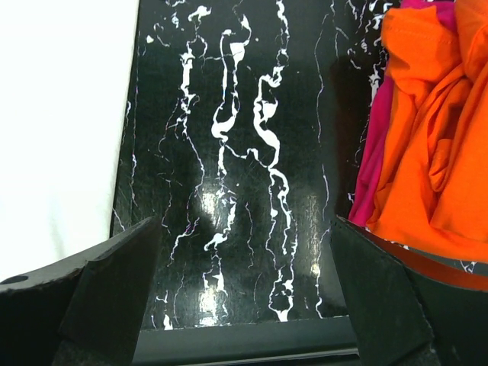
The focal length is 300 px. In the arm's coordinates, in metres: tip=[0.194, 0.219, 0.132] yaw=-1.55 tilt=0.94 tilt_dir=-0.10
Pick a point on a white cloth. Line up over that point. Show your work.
White cloth: pixel (66, 49)
Going straight down, the gripper lands at: (224, 216)
Gap right in the picture ≈ -0.129 m
Gap up in the picture ≈ 0.139 m
Picture right, in the arm's axes = (cos(yaw), sin(yaw)) = (cos(-1.55), sin(-1.55)) = (0.021, -1.000)
Picture up, in the arm's axes = (-sin(yaw), cos(yaw)) = (1.000, 0.021)
Move = gap right × picture right + gap up × picture up = -0.129 × (0.021, -1.000) + 0.139 × (1.000, 0.021) = (0.136, 0.132) m
Target = tip + move = (0.194, 0.219) + (0.136, 0.132) = (0.330, 0.351) m
Length of the move = √(0.136² + 0.132²) = 0.190 m
Lined up before moving (within 0.02 m)? 0.190 ≥ 0.02, so no
